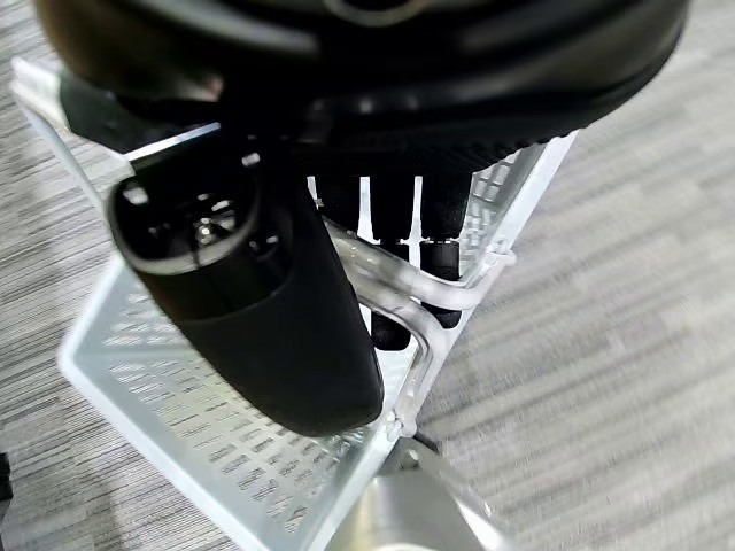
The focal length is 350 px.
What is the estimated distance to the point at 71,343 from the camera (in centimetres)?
27.2

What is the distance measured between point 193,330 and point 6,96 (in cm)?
114.7

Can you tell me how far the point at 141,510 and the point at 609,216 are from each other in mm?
968

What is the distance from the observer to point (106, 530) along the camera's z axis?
1.884ft

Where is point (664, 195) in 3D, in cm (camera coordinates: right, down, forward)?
(54.9, -16.6, 63.6)

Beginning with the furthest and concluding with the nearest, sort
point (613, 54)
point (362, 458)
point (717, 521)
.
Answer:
point (717, 521), point (362, 458), point (613, 54)

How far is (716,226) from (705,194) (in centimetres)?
6.3

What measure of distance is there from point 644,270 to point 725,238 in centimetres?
16.1

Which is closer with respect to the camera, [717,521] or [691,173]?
[717,521]

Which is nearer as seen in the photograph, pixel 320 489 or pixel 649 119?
pixel 320 489

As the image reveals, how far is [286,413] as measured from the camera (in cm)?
6.9

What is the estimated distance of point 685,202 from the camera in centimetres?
63.1

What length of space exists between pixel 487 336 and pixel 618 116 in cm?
50.7

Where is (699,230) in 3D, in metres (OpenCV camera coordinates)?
(0.601, -0.100, 0.620)

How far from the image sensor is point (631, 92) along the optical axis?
2.52 inches

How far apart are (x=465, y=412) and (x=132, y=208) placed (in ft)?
2.008

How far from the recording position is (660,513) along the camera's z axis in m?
0.535

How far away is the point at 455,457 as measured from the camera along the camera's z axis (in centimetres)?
57.0

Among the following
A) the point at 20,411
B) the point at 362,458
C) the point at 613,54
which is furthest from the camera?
the point at 20,411

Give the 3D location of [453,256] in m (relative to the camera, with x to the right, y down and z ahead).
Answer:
(0.032, -0.011, 0.126)

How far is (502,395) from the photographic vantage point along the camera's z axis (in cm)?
58.6

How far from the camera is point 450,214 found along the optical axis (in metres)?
0.117

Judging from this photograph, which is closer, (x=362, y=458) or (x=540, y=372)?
(x=362, y=458)
